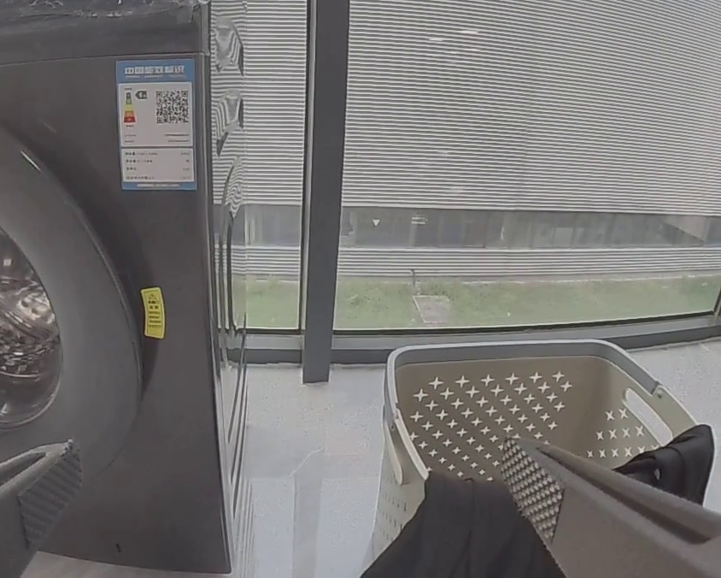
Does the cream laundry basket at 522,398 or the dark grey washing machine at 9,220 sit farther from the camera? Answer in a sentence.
The cream laundry basket, it's more distant.
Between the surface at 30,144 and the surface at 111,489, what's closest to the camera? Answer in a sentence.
The surface at 30,144 is nearer.
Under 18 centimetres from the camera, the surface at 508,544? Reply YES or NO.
NO
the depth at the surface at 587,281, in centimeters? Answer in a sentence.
The camera is 129.5 centimetres from the surface at 587,281.
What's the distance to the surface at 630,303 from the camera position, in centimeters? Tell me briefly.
Depth: 136.6 centimetres.
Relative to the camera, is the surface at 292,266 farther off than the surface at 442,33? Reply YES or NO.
YES
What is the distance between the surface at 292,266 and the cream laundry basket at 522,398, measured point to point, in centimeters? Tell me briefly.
Close to 63.0 centimetres.
